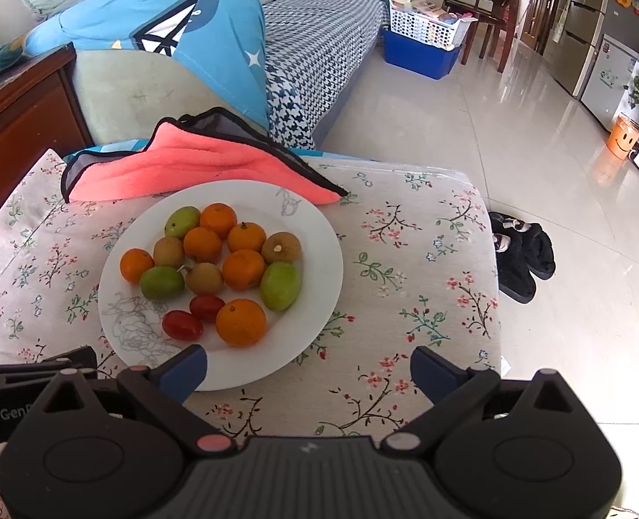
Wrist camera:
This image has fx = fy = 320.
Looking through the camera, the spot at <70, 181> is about 0.32 meters away.
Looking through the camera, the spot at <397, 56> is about 1.40 meters away.
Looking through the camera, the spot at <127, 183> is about 0.30 meters away.
